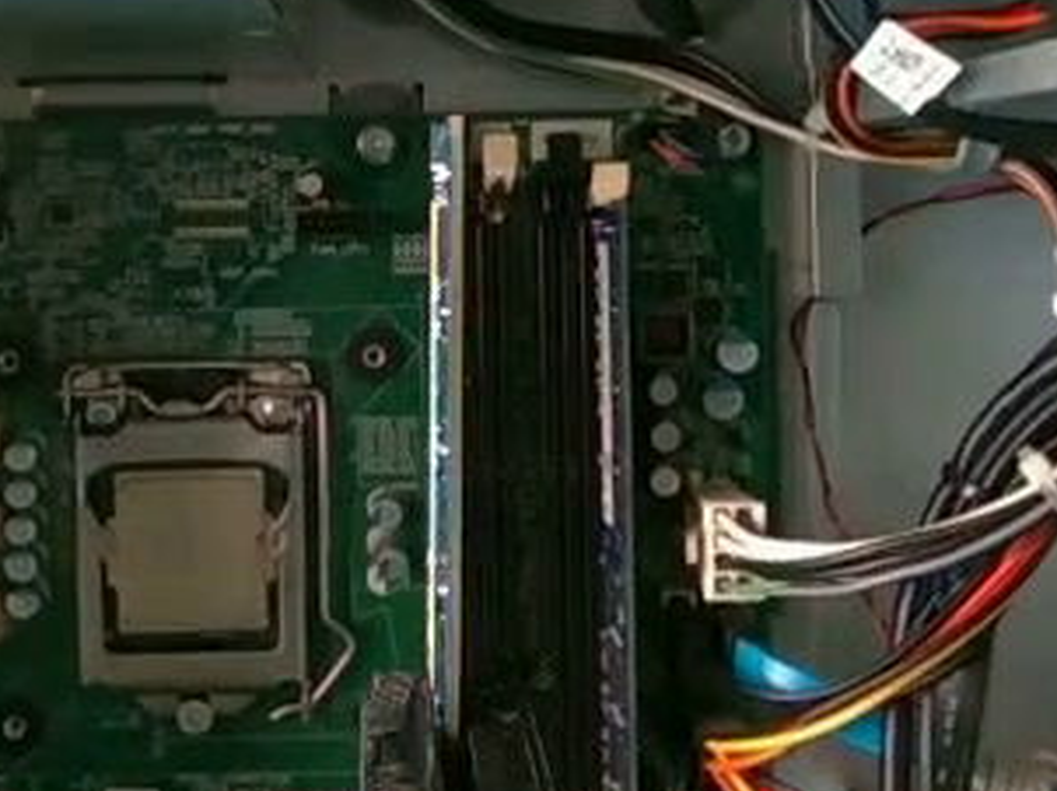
If arms enter from the left and right edges of the photo and the nearer arm always does the grasp, should the right arm take the motherboard near (22,512)? -> No.
On which side should I place a label so it sits over the CPU socket, left or right? -> Left.
Pushing it away from the image centre, which direction does the motherboard near (22,512) go: left or right? -> Left.
